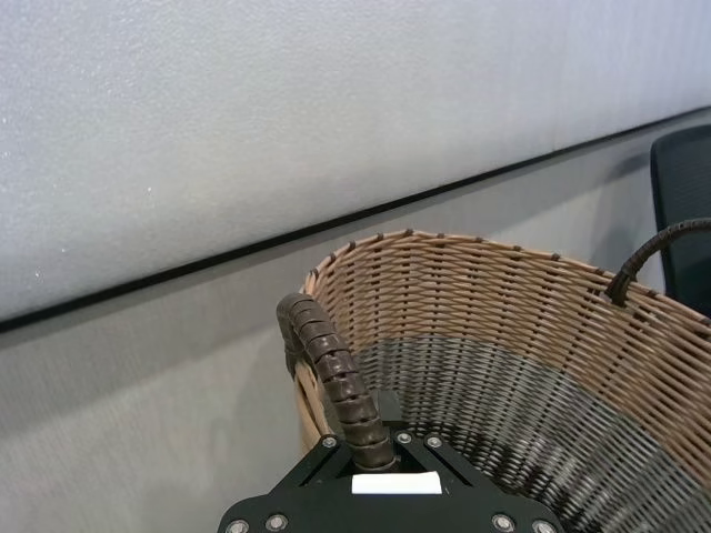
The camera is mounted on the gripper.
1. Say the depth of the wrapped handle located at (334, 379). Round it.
Close to 5 in.
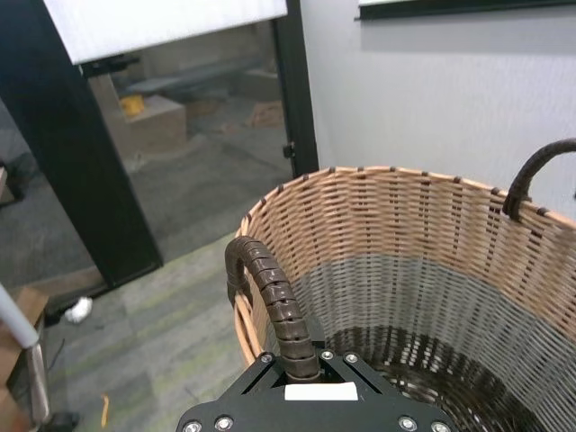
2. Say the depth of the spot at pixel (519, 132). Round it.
Close to 43 in.
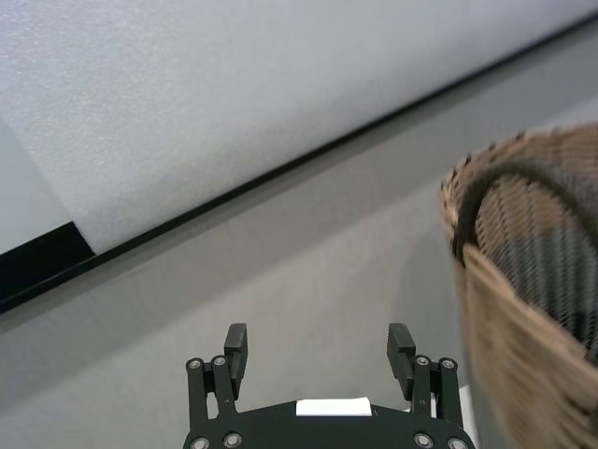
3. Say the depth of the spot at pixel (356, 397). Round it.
Close to 26 in.
